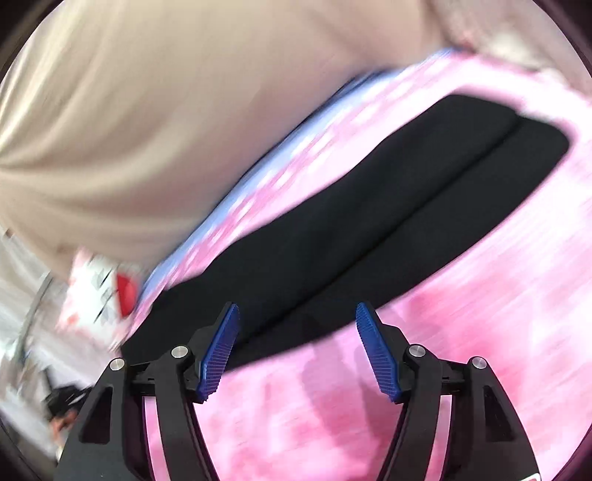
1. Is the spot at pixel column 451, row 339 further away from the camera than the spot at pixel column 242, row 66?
no
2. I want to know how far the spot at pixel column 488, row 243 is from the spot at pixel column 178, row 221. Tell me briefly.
Roughly 23.5 in.
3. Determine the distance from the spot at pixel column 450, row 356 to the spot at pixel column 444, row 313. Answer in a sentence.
That's roughly 1.2 in.
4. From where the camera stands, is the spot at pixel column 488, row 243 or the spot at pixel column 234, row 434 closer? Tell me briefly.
Going with the spot at pixel column 488, row 243.
